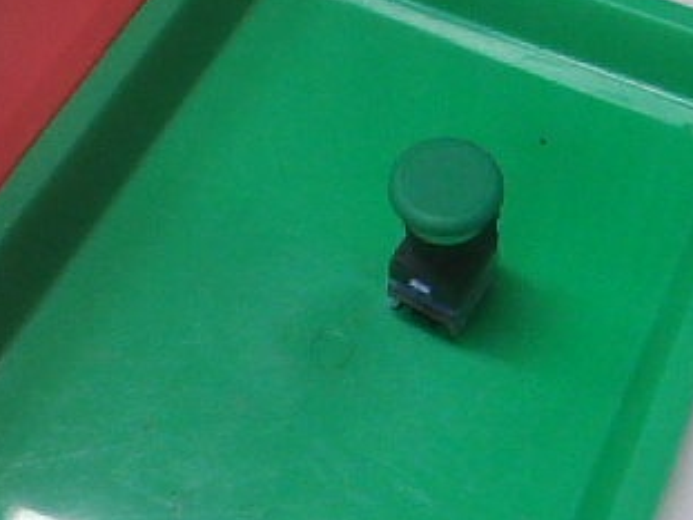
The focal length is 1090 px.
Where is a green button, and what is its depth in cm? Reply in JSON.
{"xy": [449, 188], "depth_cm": 35.1}
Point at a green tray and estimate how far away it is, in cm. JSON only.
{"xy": [157, 355], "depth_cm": 39.9}
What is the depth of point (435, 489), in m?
0.380
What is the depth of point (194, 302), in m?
0.411
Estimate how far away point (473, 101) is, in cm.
46.4
